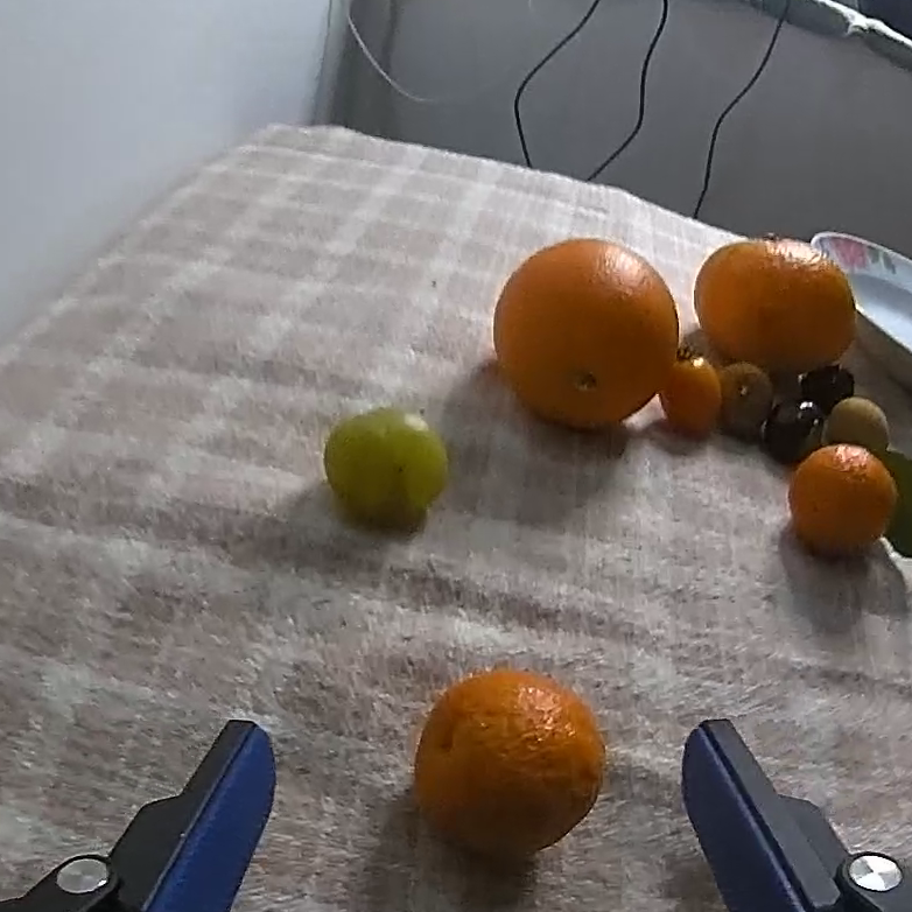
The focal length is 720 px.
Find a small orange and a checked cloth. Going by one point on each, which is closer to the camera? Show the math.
Small orange: at (509, 777), depth ≈ 12.7 cm
Checked cloth: at (85, 584), depth ≈ 16.9 cm
Depths: 12.7 < 16.9
Closer to the camera: small orange
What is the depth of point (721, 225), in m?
0.69
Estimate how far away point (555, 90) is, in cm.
59.4
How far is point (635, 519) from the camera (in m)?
0.22
